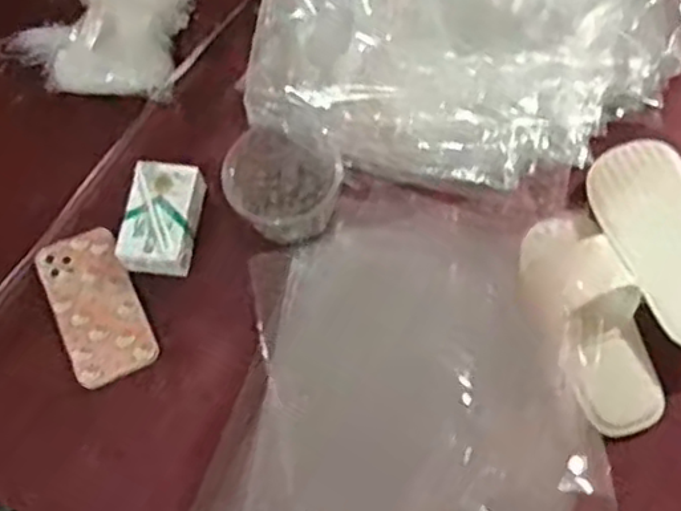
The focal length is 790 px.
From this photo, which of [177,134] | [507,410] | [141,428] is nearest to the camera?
[507,410]

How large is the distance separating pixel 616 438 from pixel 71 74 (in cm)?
66.9

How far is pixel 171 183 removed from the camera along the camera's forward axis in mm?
816

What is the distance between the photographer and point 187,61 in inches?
35.93

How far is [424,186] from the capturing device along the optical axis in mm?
814

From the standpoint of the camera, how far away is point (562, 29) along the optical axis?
34.64 inches

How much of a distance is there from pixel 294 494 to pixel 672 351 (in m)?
0.38

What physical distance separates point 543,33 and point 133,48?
17.56 inches

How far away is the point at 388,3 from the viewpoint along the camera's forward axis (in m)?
0.92

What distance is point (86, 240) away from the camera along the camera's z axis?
0.82m

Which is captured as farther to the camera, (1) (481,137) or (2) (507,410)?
(1) (481,137)

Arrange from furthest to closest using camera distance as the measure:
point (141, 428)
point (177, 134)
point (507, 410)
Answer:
point (177, 134) → point (141, 428) → point (507, 410)

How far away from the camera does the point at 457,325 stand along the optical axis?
79.1 centimetres

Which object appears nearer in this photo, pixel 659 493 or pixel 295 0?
pixel 659 493

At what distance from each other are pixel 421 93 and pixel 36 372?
469 mm

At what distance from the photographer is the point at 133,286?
0.81 m

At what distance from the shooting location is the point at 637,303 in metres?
0.73

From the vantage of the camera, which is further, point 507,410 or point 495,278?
point 495,278

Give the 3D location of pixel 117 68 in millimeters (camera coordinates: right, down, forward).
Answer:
(-234, -195, 878)

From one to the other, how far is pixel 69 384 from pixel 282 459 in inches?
9.05

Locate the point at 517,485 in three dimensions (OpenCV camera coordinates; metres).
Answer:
(0.153, 0.199, 0.664)

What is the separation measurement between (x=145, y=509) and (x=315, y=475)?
162 mm

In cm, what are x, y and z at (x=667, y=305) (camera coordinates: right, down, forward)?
(30.6, 4.8, 72.2)
